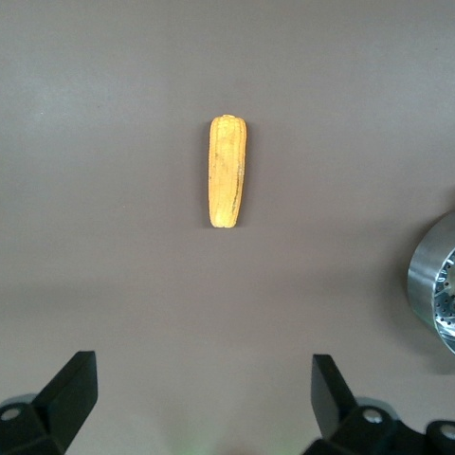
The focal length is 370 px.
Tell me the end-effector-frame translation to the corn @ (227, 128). Right by 9 mm; up by 155 mm; forward by 343 mm.
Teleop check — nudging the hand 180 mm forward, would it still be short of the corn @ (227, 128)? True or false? True.
